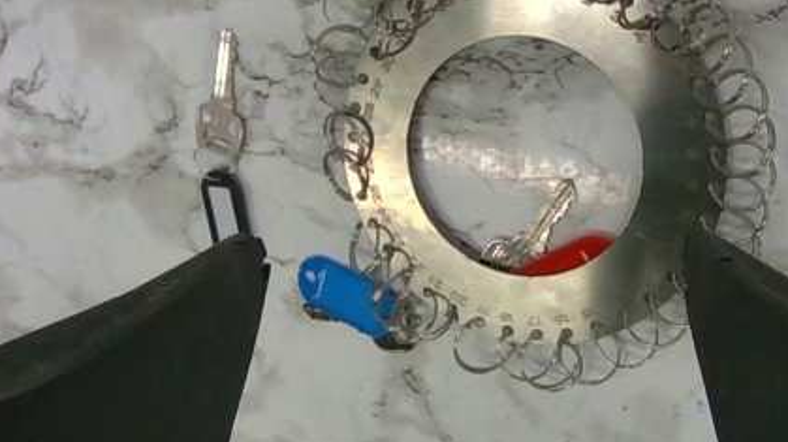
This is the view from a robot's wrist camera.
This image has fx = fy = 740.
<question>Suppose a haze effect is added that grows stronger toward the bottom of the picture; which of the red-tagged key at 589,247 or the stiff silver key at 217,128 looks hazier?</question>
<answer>The red-tagged key.</answer>
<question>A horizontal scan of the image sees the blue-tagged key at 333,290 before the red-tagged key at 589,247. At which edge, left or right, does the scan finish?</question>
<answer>Right.</answer>
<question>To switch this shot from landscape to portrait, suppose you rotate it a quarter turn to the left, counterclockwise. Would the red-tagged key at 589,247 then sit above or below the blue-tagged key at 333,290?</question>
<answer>Above.</answer>
